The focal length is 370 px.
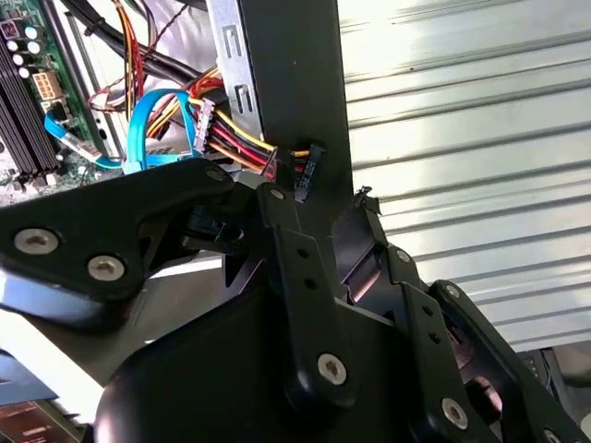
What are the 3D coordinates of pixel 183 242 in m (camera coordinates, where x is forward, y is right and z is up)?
(0.110, -0.034, -0.007)

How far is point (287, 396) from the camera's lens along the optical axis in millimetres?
63

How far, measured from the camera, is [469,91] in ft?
1.071

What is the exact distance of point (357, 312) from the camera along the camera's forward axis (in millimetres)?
92

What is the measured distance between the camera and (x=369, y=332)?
8.7cm

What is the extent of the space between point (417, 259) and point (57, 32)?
39.3 cm

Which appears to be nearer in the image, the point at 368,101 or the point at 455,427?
the point at 455,427

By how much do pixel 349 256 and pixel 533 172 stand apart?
322 millimetres

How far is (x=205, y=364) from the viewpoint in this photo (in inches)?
2.43

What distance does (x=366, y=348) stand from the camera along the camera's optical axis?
0.270ft

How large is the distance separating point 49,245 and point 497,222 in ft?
1.374

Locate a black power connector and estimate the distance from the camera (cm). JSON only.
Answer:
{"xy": [305, 166], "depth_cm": 15.9}

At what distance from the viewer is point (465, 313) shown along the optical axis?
110mm

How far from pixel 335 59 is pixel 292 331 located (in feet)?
0.384

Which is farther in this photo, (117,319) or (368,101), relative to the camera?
(368,101)

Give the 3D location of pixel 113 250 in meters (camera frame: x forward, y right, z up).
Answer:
(0.071, -0.035, -0.006)

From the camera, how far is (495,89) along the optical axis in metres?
0.327

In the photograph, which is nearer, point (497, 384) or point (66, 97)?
point (497, 384)
